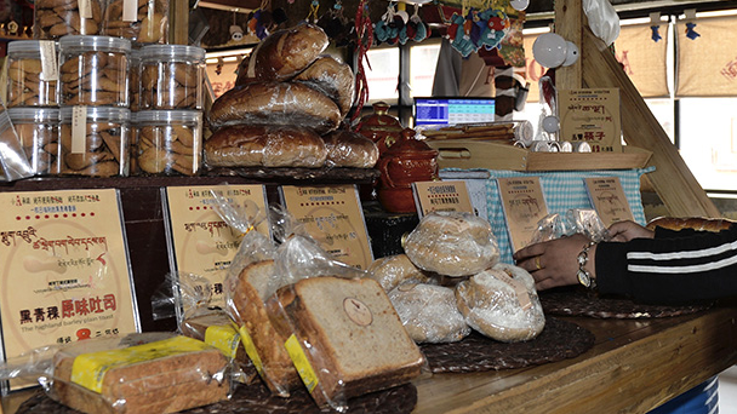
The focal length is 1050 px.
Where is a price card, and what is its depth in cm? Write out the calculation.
Pixel: (57, 268)
Edge pixels: (46, 191), (67, 343)
Size in the image = √((67 − 46)² + (343 − 191)²) = 153 px
Real size ≈ 20.9 cm
Distance = focal length × real size / size in the image = 1050 × 20.9 / 153 = 143.4 cm
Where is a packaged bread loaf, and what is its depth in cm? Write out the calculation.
Pixel: (138, 377)
Edge pixels: (51, 380), (228, 373)
Size in the image = √((228 − 51)² + (380 − 373)²) = 177 px
Real size ≈ 21.4 cm
Distance = focal length × real size / size in the image = 1050 × 21.4 / 177 = 126.9 cm
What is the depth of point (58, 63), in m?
1.621
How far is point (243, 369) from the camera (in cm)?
138.6
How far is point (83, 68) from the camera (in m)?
1.620
